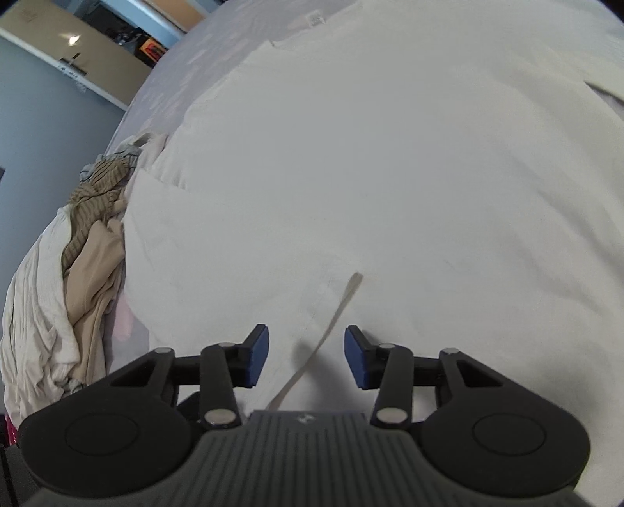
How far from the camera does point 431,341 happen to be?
145 millimetres

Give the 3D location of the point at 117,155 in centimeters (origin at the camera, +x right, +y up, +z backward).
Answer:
(-40.2, 22.7, -49.3)

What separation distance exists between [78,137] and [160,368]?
2088 mm

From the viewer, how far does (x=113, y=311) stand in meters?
0.37

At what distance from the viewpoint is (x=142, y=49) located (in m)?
2.54

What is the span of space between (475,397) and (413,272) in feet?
0.36

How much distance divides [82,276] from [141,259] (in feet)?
0.41

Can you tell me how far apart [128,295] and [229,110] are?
28.2 cm

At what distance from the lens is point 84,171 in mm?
532

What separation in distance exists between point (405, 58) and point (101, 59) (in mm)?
2422

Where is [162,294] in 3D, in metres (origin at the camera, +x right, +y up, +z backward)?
(-0.159, -0.034, -0.290)

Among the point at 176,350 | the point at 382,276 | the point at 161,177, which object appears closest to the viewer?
the point at 382,276

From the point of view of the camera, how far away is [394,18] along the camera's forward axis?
25.5cm

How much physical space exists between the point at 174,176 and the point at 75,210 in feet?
0.90

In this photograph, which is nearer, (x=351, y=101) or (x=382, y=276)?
(x=382, y=276)

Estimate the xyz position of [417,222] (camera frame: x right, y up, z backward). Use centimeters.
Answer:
(6.7, 2.5, -17.0)

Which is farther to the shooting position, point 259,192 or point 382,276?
point 259,192

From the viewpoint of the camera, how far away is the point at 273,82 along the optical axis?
321 millimetres

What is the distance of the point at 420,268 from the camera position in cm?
16.1

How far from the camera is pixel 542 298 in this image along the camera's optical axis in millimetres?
117

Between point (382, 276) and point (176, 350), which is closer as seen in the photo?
point (382, 276)

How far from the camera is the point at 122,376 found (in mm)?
68

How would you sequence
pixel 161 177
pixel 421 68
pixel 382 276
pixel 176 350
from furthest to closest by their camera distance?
pixel 161 177
pixel 176 350
pixel 421 68
pixel 382 276
